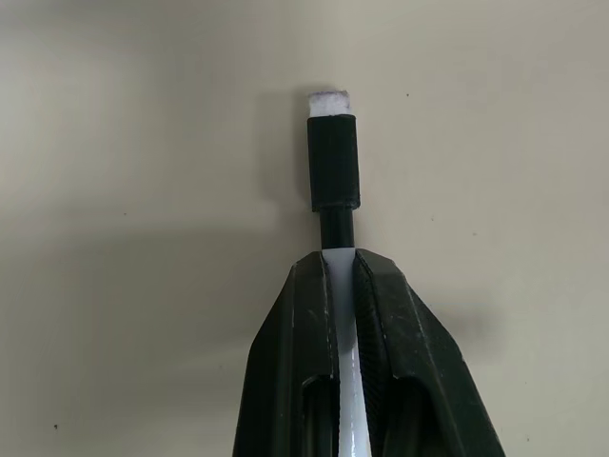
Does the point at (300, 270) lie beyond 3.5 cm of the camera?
yes
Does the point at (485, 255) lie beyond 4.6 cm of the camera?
yes
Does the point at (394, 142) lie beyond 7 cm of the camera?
yes
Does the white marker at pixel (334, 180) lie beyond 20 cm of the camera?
no
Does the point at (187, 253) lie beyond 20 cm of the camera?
no
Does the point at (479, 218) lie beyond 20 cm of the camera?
no
